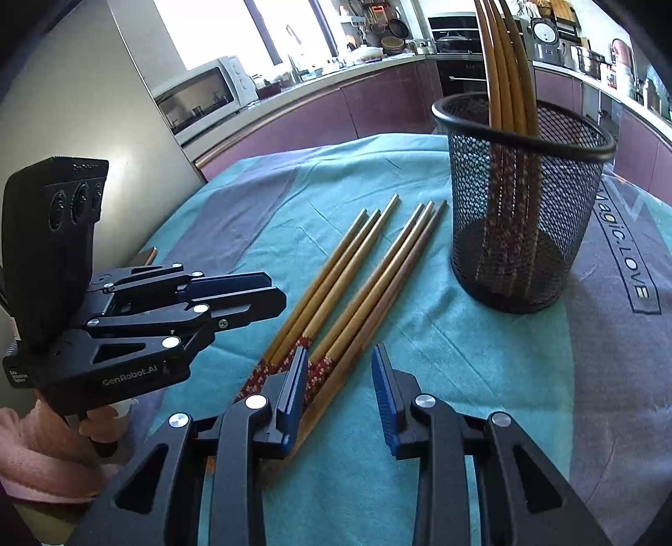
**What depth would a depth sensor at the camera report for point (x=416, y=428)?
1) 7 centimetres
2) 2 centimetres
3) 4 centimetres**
1

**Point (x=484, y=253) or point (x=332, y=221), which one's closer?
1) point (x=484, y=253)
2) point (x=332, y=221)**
1

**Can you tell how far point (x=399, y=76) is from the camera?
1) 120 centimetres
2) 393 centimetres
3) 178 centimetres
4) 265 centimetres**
1

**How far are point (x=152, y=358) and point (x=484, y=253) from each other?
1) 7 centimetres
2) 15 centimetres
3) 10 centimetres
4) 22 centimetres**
2

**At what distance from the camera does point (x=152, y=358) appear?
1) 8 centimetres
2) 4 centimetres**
1

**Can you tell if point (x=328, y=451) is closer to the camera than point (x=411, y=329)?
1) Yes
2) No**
1

